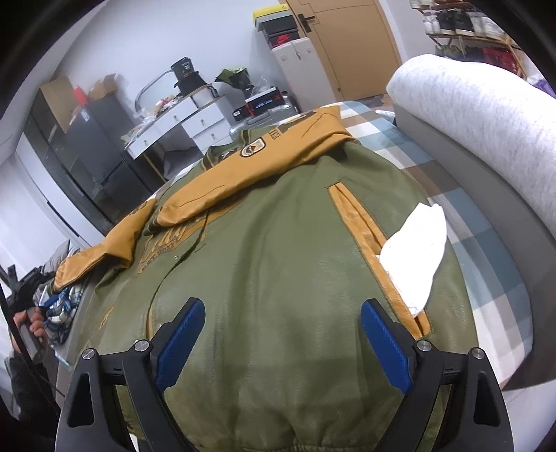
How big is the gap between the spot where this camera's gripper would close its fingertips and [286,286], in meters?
0.019

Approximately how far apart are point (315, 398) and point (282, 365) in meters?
0.029

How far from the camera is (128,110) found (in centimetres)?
141.5

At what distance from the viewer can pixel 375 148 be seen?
26.8 centimetres

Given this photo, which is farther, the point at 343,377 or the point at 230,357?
the point at 230,357

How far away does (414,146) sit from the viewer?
0.779 feet

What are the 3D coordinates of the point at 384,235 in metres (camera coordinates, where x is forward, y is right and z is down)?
(0.138, 0.071, -0.002)

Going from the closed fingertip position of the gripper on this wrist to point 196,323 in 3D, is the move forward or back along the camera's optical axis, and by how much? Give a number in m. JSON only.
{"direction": "back", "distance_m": 0.031}

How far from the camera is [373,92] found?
1.521 meters

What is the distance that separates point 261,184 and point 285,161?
1.82 inches

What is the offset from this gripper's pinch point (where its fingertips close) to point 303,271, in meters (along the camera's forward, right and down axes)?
(0.019, 0.013, -0.014)

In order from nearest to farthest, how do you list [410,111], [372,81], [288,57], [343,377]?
[343,377]
[410,111]
[288,57]
[372,81]

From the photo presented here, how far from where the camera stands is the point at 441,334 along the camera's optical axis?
0.284 feet

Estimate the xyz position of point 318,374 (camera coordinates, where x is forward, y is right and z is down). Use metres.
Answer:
(0.102, 0.020, 0.076)

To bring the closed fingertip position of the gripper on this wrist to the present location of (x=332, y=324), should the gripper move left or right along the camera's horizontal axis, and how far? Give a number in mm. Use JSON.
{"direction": "right", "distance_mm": 28}

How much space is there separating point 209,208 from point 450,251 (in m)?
0.308

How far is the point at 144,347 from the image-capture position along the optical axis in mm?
63

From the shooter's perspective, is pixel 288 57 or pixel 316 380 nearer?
pixel 316 380

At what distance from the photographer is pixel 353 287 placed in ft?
0.413

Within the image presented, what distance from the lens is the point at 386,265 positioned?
12.5cm

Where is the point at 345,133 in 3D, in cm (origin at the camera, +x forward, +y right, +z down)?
(24.6, 8.1, -13.7)

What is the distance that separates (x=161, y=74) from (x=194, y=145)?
81.2 cm

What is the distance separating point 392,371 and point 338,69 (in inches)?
81.53

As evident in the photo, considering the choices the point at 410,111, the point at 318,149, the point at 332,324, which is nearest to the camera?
the point at 332,324

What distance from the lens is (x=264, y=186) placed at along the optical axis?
0.915 feet

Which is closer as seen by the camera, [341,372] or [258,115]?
[341,372]

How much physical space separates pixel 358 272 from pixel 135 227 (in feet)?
1.480
